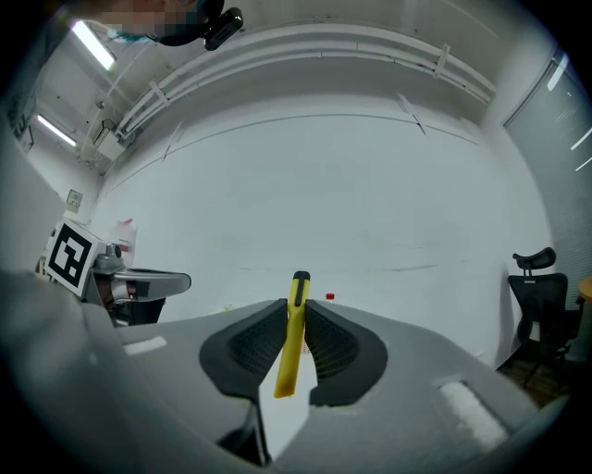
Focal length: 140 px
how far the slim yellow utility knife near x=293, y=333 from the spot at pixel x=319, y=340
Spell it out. twenty-four millimetres
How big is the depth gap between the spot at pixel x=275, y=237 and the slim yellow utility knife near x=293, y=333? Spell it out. five hundred sixty-six millimetres
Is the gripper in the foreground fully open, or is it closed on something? Closed on an object
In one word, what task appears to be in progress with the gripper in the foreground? Grasping
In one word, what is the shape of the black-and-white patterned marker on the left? Square
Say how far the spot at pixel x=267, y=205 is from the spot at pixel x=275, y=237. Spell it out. one hundred seventy-five millimetres
